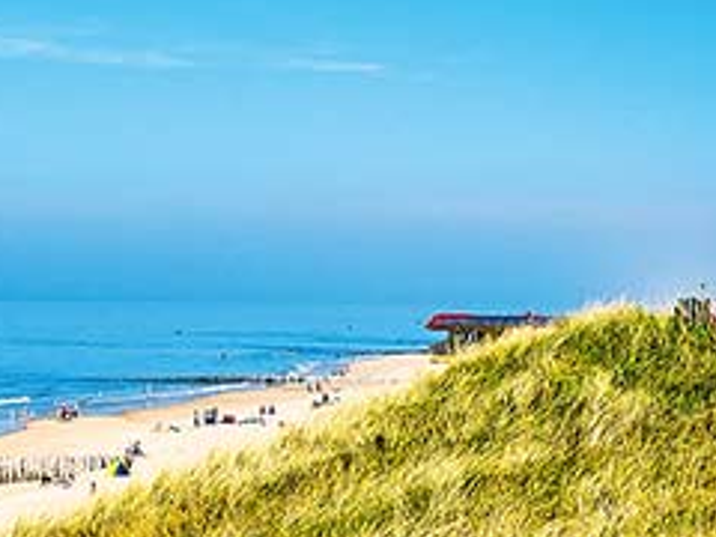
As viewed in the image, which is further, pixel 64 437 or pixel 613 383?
pixel 64 437

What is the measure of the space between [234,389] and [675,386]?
167 ft

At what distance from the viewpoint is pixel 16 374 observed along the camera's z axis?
75.5 meters

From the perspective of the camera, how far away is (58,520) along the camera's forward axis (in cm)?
1216

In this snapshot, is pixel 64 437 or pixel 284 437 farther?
pixel 64 437

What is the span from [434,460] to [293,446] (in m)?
2.77

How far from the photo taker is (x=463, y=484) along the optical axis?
1074 cm

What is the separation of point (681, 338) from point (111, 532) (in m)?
8.91

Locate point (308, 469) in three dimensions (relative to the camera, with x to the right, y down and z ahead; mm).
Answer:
(-450, 1804, 12603)

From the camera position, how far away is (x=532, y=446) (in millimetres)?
12210

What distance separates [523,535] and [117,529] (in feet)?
14.4

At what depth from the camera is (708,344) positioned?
17.7m

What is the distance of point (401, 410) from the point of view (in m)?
15.5

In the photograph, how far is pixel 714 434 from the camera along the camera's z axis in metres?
12.1

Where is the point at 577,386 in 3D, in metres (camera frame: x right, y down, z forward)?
(2.23, 1.22, 15.00)

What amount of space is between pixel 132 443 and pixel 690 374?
23.9m

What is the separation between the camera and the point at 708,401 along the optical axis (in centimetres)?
1390

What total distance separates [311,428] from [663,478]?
5681 mm

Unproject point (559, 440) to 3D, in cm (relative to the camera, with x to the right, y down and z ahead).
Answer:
(172, 149, 1257)

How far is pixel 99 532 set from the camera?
1116cm
